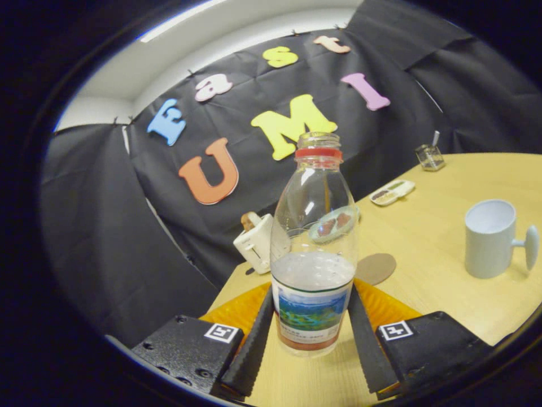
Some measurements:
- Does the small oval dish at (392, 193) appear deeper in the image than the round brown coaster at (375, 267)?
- Yes
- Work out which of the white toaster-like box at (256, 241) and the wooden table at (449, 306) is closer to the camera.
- The wooden table
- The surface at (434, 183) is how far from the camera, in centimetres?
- 45.3 centimetres
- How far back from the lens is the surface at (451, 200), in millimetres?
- 318 millimetres
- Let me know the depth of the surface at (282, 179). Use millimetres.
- 807 millimetres
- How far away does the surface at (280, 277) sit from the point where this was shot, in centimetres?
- 10.1 centimetres
